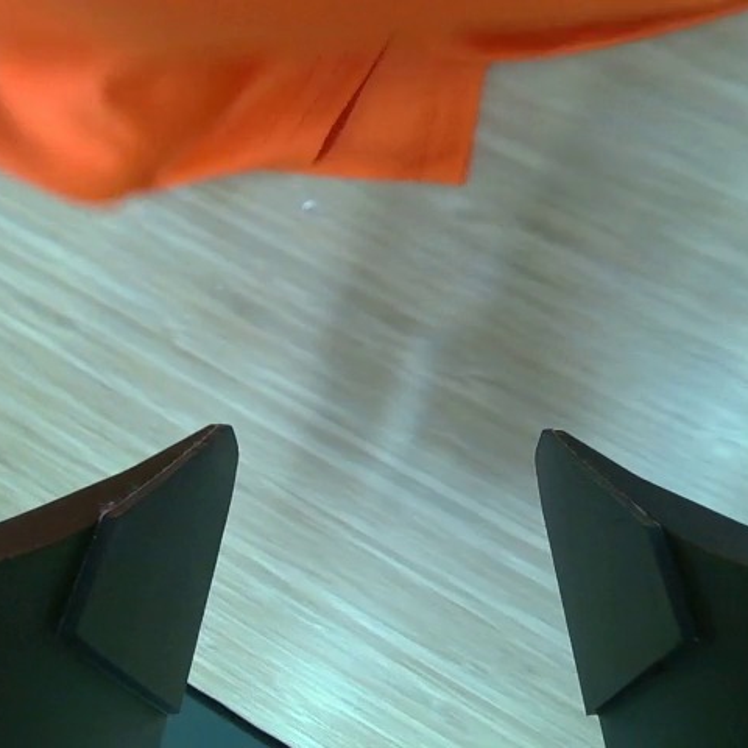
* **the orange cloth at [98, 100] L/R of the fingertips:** Left
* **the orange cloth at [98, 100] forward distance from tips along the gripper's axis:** 5in
